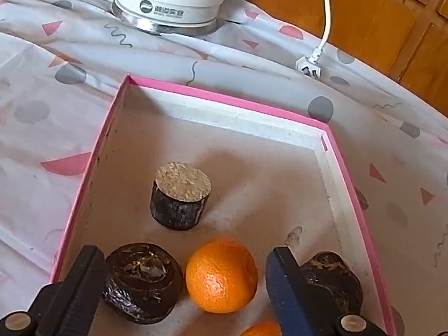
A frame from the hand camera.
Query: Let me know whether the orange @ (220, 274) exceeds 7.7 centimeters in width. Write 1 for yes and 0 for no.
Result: 0
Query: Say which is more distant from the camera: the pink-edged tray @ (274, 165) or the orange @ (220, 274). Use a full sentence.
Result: Between the pink-edged tray @ (274, 165) and the orange @ (220, 274), the more distant from the lens is the pink-edged tray.
